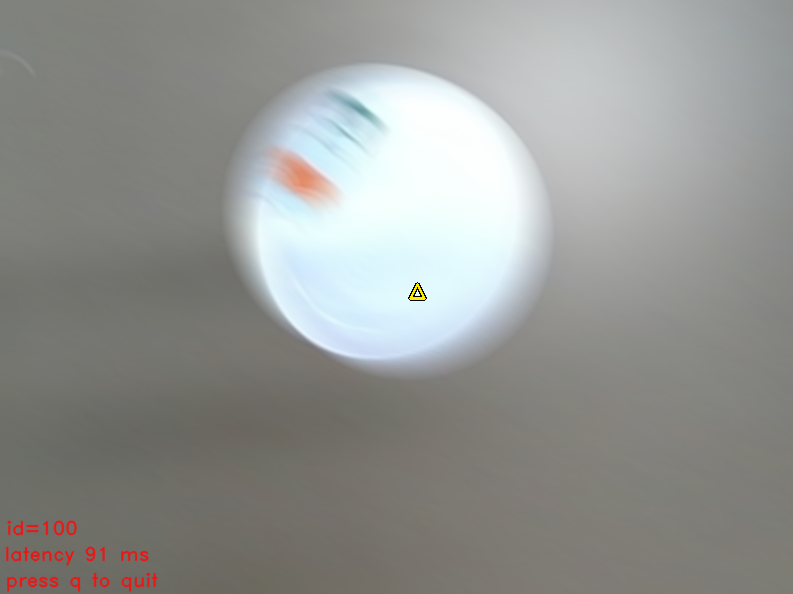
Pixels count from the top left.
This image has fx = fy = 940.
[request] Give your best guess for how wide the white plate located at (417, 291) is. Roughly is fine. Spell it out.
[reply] nineteen centimetres
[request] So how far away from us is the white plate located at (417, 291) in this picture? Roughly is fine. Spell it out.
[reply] sixty-one centimetres
